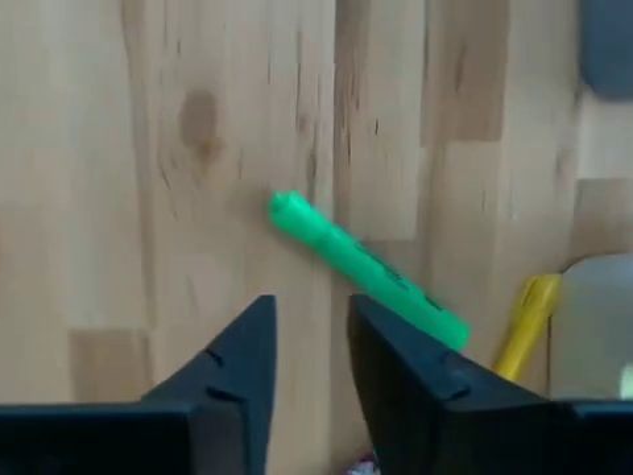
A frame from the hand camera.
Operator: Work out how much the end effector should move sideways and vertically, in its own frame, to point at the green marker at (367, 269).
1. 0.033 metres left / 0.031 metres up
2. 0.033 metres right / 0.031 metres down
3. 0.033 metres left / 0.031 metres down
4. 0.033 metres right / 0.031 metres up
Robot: 2
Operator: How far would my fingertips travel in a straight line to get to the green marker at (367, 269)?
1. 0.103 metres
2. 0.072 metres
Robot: 1
